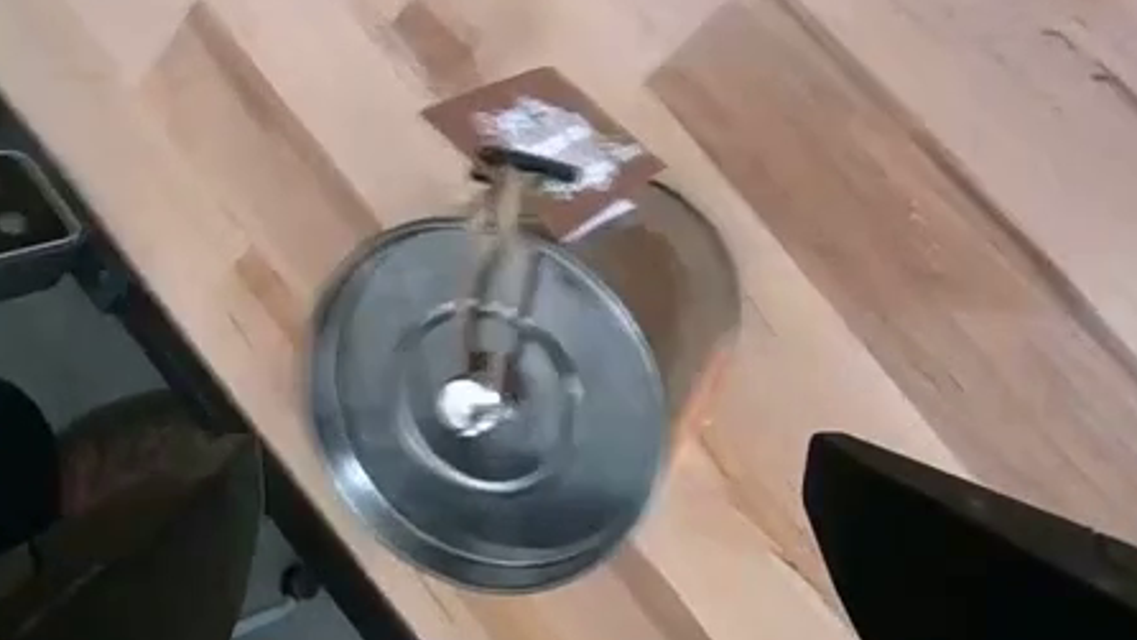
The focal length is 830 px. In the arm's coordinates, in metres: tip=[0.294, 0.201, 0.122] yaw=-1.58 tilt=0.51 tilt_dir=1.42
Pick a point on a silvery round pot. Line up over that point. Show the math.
Silvery round pot: at (506, 396)
Going straight down, the gripper lands at: (653, 372)
Offset right in the image ≈ -0.027 m
Offset up in the image ≈ -0.008 m
Image right, in the arm's axes = (cos(yaw), sin(yaw)) = (cos(-1.58), sin(-1.58)) = (-0.009, -1.000)
Image up, in the arm's axes = (-sin(yaw), cos(yaw)) = (1.000, -0.009)
Move = offset right * image right + offset up * image up = -0.027 * (-0.009, -1.000) + (-0.008) * (1.000, -0.009) = (-0.008, 0.027) m
Target = tip + move = (0.294, 0.201) + (-0.008, 0.027) = (0.286, 0.228) m
Length of the move = sqrt((-0.008)^2 + 0.027^2) = 0.028 m
Already lined up (within 0.02 m)? 0.028 >= 0.02, so no
